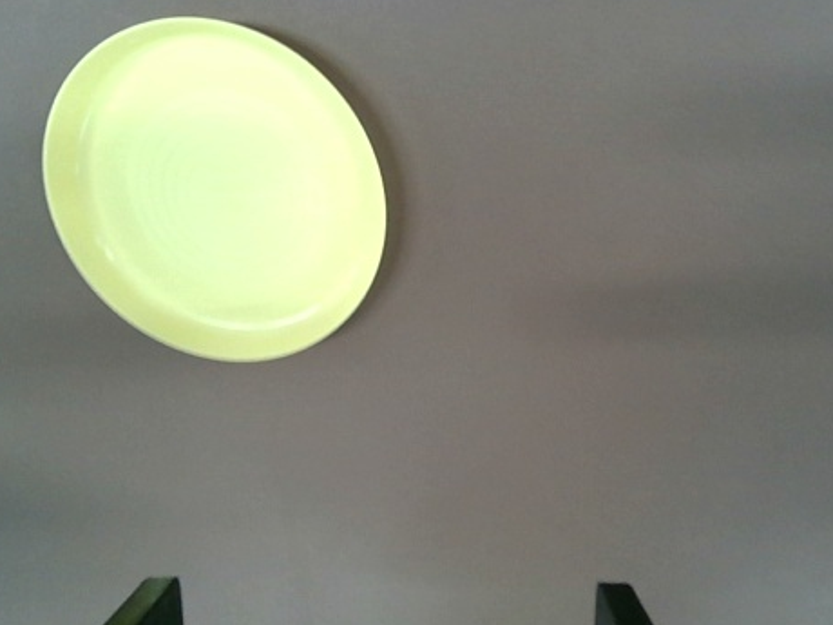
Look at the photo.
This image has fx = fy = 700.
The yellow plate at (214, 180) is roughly 19 cm across.
